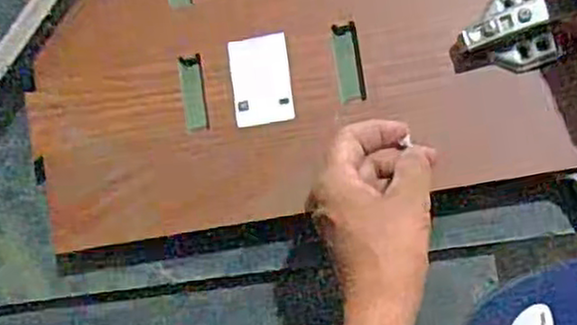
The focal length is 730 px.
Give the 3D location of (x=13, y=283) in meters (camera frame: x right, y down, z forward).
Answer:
(-0.212, 0.094, 0.565)

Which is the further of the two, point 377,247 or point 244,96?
point 244,96

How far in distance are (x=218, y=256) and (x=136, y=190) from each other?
7.5cm

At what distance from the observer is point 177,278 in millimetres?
535

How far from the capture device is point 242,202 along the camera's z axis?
20.64 inches

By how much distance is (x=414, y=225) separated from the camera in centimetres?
39.0

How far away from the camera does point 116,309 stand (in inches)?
22.18

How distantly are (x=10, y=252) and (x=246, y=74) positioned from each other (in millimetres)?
230

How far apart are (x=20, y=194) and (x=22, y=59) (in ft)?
0.326

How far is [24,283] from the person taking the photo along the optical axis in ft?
1.852

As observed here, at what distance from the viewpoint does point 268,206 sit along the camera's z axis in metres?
0.524

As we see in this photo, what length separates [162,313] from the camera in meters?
0.553

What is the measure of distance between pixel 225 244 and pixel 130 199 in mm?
74

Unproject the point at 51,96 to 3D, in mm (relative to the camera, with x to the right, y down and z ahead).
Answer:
(-168, -47, 526)

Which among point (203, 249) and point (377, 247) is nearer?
point (377, 247)

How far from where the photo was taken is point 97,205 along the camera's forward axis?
521 mm

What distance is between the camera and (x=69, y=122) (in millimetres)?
524

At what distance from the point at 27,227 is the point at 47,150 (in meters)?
0.068

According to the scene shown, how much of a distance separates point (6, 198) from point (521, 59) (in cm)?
37.7

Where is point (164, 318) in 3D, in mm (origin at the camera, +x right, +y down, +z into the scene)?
(-94, 119, 554)
